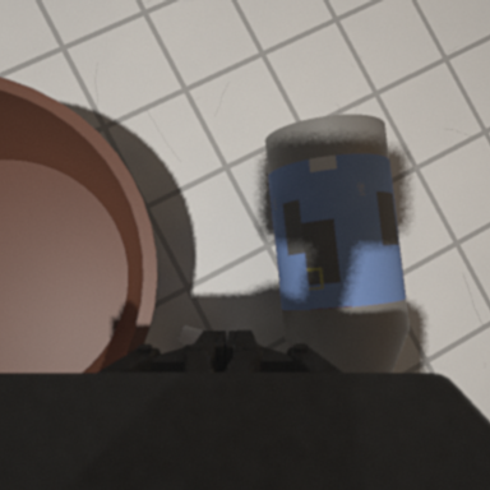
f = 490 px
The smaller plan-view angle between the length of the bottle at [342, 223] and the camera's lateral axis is 84°.
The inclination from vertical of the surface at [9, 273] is 90°.
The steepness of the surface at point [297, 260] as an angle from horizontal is 54°.
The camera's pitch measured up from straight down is 8°.
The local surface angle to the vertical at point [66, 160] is 18°.
